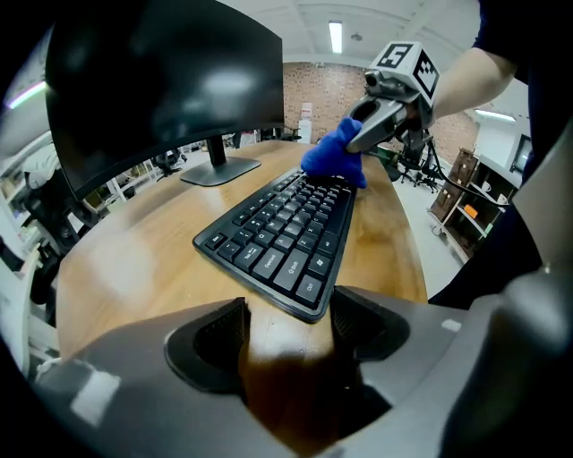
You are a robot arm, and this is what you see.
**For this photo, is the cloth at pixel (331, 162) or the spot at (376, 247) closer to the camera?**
Pretty sure it's the spot at (376, 247).

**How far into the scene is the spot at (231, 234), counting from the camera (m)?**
I'd estimate 0.131 m.

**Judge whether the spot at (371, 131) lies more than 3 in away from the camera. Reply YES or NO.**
YES

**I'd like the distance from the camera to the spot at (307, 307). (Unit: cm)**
I'd say 8.7 cm.

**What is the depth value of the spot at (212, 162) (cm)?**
Approximately 31.3 cm.

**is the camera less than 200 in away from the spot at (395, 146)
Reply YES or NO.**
YES

